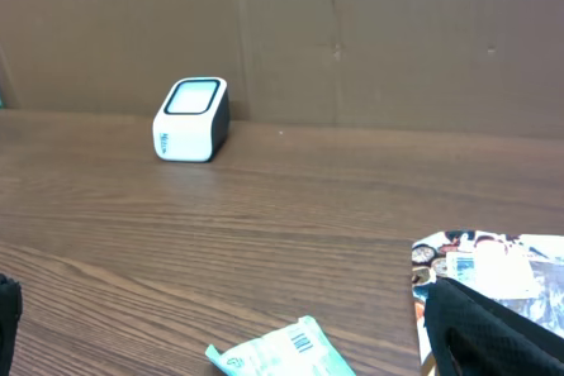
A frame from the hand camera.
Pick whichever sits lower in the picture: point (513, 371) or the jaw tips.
point (513, 371)

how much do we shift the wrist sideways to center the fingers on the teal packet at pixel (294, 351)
right 41 millimeters

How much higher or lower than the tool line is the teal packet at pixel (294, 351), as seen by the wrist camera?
down 161 millimeters

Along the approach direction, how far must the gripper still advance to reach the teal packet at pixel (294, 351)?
approximately 115 millimeters

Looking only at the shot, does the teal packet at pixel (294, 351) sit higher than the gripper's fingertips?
no

